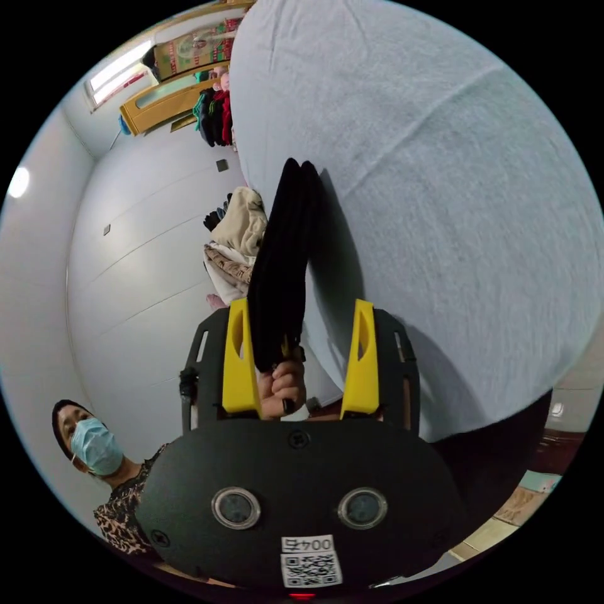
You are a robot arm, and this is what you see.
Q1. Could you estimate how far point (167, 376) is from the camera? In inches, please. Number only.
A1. 43.7

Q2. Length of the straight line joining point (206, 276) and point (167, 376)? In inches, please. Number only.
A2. 33.7

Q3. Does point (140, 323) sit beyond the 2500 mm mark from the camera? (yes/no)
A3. No.

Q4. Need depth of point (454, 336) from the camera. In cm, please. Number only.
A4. 11.4

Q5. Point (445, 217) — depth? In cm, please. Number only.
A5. 8.7

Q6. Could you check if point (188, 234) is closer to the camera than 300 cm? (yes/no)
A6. Yes.

